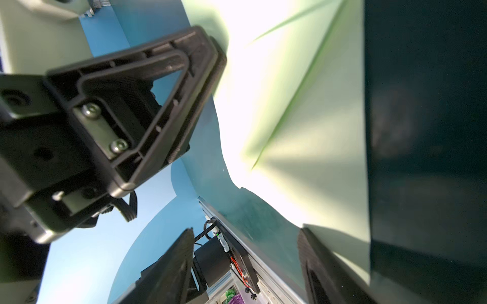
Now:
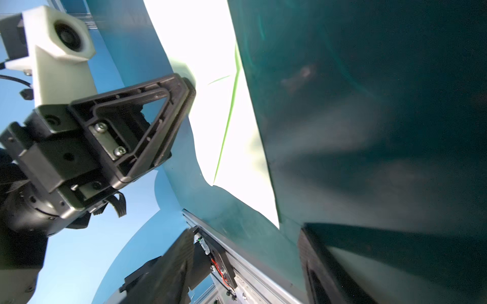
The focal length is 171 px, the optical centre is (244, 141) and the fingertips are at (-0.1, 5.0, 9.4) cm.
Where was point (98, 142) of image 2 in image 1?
[87, 133]
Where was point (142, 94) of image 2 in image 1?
[148, 60]
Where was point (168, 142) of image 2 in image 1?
[186, 133]
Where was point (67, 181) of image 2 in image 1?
[39, 191]
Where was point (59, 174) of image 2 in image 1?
[26, 182]
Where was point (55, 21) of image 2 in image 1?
out of view
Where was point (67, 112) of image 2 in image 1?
[41, 87]
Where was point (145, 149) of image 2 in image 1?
[154, 144]
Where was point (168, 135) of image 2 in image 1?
[186, 123]
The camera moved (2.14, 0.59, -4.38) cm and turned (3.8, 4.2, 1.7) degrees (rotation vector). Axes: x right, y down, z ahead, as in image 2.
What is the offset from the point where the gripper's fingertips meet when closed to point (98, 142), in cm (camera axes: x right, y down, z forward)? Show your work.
Match in image 1: (87, 133)
Lens distortion: small
Without the rotation = (87, 133) rotated by (-3.8, -4.2, -1.7) degrees = (62, 149)
Parallax in x = 62 - 98 = -36 px
Pixels from centre = 62 - 244 = -182 px
Depth = (focal length · move right - pixels from centre · move ahead) / parallax = (171 · 2.14 - (-182) · (-4.38)) / (-36) = (365.94 - 797.16) / (-36) = -431.22 / (-36) = 12.0 cm
Right of the camera = (x - centre x) · depth / focal length = (98 - 244) · 12.0 / 171 = -10.2 cm
Down from the camera = (y - centre y) · depth / focal length = (142 - 141) · 12.0 / 171 = 0.1 cm
From the fingertips = (right, down, depth) - fingertips = (-10.2, 0.1, 12.0) - (-0.1, 5.0, 9.4) = (-10.1, -4.9, 2.6) cm
Would closing now pinch that exact spot? no
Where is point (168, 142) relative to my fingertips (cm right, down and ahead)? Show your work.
Match in image 1: (186, 133)
Lens distortion: small
Without the rotation = (186, 133) rotated by (-3.8, -4.2, -1.7) degrees = (172, 146)
Parallax in x = 172 - 168 = 4 px, too small to triangulate
Depth by eye ≈ 14.1 cm
Right of the camera = (x - centre x) · depth / focal length = (168 - 244) · 14.1 / 171 = -6.3 cm
Down from the camera = (y - centre y) · depth / focal length = (142 - 141) · 14.1 / 171 = 0.1 cm
From the fingertips = (right, down, depth) - fingertips = (-6.3, 0.1, 14.1) - (-0.1, 5.0, 9.4) = (-6.2, -4.9, 4.7) cm
Would closing now pinch that exact spot? no
